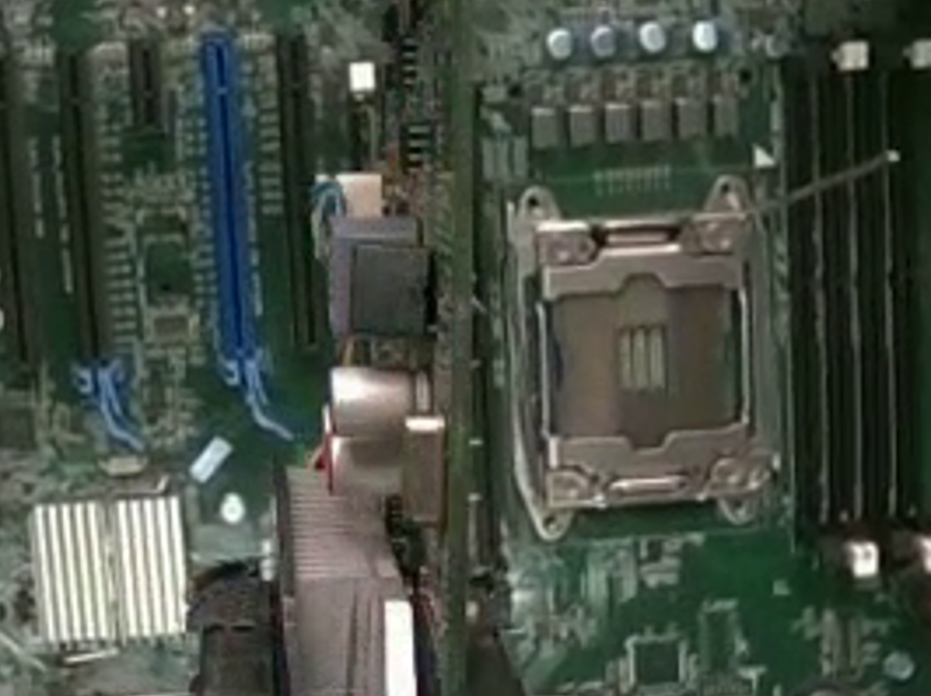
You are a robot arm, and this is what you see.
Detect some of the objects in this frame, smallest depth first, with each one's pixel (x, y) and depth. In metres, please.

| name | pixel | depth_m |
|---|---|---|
| black RAM module | [873, 183] | 0.393 |
| black RAM module | [834, 201] | 0.394 |
| black RAM module | [810, 459] | 0.400 |

